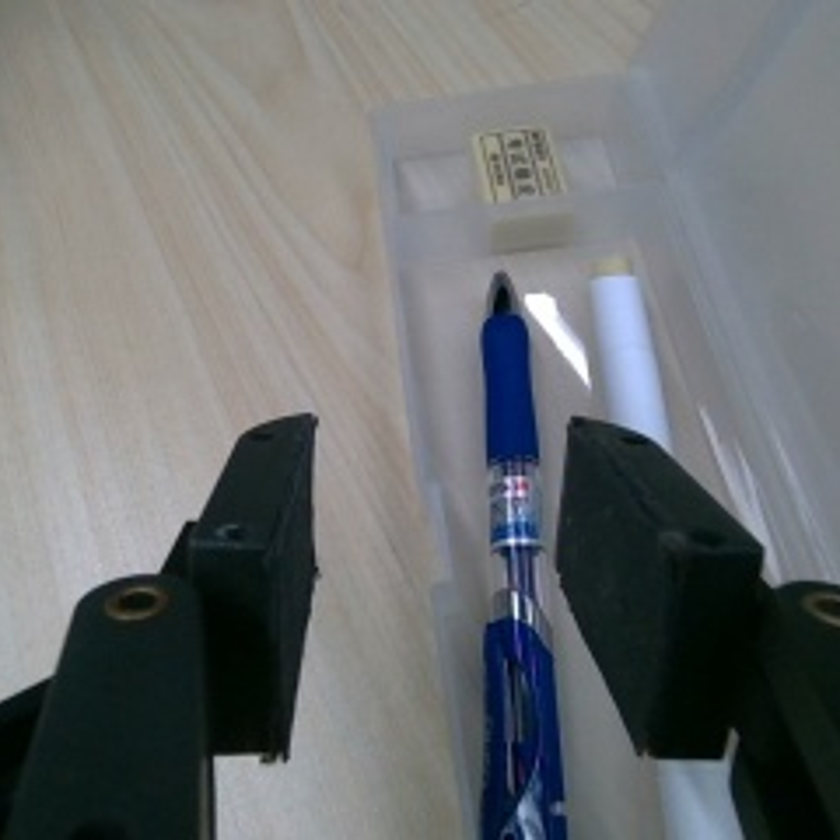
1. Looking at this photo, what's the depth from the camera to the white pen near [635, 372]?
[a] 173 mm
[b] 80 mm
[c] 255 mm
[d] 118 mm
[a]
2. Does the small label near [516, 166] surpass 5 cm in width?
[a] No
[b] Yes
[a]
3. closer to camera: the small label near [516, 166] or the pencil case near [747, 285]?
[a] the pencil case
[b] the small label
[a]
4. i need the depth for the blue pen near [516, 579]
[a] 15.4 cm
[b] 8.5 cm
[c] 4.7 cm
[a]
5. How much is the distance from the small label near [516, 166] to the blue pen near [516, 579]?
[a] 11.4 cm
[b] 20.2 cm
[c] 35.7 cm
[a]
